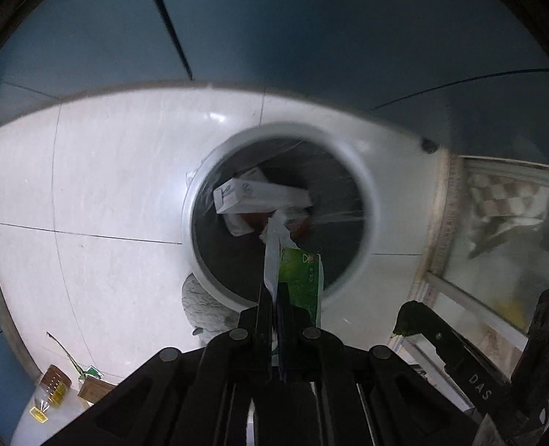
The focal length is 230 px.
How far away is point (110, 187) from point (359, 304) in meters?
0.802

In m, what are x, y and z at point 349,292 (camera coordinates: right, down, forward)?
(0.231, 0.213, 0.647)

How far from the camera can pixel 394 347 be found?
77.8cm

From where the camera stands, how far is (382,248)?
0.635 meters

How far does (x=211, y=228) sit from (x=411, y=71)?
1.167ft

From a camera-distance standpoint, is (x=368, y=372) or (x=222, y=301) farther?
(x=222, y=301)

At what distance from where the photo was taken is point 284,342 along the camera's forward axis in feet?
0.255

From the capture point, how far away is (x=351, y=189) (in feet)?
0.978

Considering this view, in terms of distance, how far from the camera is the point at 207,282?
272 millimetres

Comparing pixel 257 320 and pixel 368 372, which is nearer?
pixel 368 372

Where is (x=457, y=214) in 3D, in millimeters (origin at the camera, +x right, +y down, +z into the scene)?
(619, -36, 580)

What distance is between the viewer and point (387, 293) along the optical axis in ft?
2.241

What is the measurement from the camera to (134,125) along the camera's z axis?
1.417 ft

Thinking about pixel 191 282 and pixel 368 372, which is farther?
pixel 191 282

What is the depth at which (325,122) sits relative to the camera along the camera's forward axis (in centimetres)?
52.2

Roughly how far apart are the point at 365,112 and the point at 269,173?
0.248 m

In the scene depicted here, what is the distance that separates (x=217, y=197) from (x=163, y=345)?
1.834 ft

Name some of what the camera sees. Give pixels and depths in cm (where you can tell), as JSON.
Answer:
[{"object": "small amber-capped bottle", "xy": [54, 384]}, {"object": "round white-rimmed waste bin", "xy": [370, 216], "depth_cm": 28.0}, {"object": "long white box", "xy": [259, 198], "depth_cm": 33.0}, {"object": "grey slipper", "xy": [205, 306], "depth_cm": 50.2}, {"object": "brown carton", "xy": [94, 389]}]
